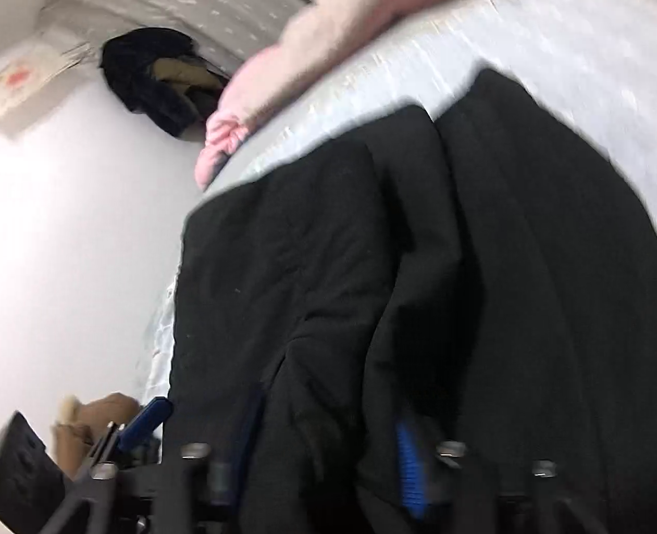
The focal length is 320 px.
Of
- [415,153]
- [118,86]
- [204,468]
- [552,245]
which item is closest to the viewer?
[204,468]

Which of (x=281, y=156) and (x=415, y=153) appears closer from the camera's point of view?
(x=415, y=153)

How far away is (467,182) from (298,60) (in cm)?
73.4

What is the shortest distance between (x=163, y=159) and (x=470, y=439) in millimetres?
2117

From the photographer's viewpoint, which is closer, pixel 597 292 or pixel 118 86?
pixel 597 292

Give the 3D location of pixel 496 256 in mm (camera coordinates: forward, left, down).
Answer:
(171, -97, -8)

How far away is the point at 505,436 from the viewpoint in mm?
120

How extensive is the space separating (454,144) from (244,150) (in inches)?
33.01

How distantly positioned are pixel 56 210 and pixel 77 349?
0.746 m

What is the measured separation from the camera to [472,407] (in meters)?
0.141

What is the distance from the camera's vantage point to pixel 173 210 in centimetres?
169.2

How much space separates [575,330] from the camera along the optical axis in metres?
0.120

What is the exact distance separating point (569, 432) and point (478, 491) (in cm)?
8.4

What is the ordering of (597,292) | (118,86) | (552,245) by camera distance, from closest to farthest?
(597,292) → (552,245) → (118,86)

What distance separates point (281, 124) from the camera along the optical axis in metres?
0.763

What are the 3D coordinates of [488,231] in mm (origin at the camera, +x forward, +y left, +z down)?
(181, -97, -24)

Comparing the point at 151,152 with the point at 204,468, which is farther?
the point at 151,152

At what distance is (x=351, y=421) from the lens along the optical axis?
0.126 meters

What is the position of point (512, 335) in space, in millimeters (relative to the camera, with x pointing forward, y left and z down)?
(144, -95, 33)

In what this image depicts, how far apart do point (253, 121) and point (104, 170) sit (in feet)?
3.944

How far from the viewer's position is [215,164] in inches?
41.87

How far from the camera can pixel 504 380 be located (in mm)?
136

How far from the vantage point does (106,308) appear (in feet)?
4.107
